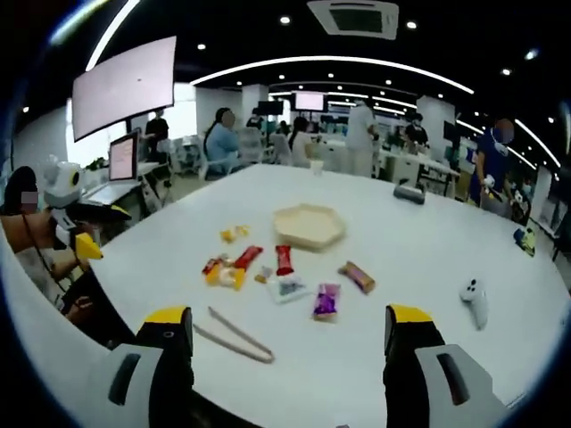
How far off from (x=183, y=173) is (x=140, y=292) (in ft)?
14.94

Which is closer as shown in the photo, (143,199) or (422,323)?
(422,323)

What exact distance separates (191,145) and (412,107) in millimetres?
6821

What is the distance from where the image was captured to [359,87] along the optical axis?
15.777 feet

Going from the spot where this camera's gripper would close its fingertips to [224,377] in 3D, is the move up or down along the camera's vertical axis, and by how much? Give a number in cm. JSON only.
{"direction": "down", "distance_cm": 16.8}

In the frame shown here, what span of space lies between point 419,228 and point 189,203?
0.89 meters

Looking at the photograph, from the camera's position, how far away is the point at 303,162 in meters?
2.41

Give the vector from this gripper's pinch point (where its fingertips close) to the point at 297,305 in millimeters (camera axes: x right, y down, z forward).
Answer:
(4, 97, 190)

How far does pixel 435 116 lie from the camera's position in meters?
3.46

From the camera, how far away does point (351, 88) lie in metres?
4.92

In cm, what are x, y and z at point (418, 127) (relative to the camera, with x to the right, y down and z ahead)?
(274.8, -197.6, 294.6)

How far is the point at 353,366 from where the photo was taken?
8.16 inches

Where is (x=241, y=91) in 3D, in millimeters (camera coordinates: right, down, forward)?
(-1751, -4748, 5566)

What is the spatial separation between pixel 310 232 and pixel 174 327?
466mm

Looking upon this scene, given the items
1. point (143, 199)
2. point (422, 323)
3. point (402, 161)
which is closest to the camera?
point (422, 323)

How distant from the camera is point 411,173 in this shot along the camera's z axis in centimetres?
233.3

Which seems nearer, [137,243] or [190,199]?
[137,243]

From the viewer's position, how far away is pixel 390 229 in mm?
551

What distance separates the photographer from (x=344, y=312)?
11.80 inches

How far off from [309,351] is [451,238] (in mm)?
626

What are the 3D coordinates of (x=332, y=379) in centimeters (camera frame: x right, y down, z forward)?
(6.1, 22.4, 19.2)

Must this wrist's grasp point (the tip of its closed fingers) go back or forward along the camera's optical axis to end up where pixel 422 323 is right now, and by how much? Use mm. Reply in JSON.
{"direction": "back", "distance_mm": 58}

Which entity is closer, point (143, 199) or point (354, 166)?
point (143, 199)

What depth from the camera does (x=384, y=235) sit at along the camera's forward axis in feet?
1.70

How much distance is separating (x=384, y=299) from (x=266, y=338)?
235mm

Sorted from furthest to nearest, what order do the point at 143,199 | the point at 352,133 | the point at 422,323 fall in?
the point at 352,133 > the point at 143,199 > the point at 422,323

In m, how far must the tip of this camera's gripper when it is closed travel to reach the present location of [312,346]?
0.18
